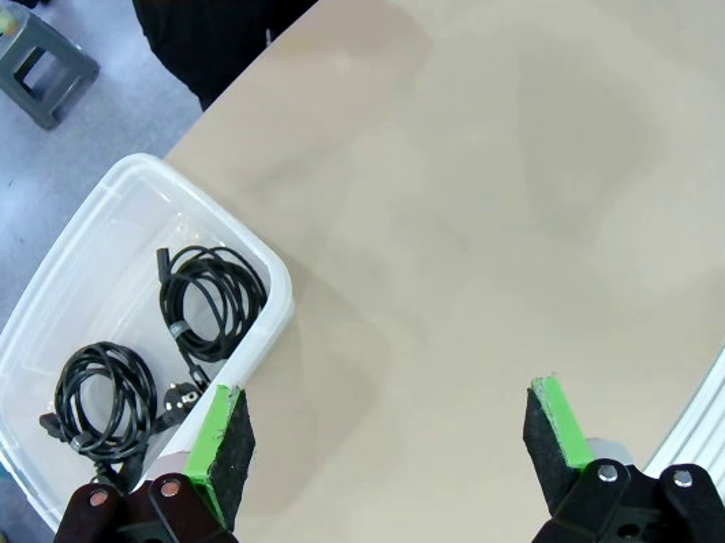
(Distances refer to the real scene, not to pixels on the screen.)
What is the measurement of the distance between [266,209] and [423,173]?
0.535 feet

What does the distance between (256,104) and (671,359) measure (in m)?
0.52

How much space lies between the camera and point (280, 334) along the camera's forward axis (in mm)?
472

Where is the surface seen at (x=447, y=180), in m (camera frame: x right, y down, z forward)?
(0.083, -0.090, 0.479)

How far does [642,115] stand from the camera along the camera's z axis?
1.523ft

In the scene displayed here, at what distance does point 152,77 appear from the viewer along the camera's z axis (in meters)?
1.61

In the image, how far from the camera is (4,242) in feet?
5.21

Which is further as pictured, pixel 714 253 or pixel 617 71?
pixel 617 71

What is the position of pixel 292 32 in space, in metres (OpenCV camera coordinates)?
(-0.085, -0.283, 0.537)

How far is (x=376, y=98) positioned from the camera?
0.51 m

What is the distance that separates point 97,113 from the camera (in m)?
1.62

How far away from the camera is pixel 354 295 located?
47.0cm

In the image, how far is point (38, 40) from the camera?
1.35 meters

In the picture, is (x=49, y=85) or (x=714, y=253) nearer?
(x=714, y=253)

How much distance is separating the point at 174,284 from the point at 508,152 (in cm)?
35.1

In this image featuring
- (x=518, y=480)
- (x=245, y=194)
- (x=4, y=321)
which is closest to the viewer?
(x=518, y=480)

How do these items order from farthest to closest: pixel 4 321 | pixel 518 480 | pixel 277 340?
pixel 4 321 → pixel 277 340 → pixel 518 480

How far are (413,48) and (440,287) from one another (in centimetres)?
27.0

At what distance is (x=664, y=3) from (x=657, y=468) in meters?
0.60

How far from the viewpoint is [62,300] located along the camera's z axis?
0.43m

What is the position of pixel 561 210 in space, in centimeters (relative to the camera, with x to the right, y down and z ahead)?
(19.6, -6.0, 45.8)

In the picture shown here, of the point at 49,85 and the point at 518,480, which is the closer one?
the point at 518,480

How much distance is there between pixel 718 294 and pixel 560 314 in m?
0.18
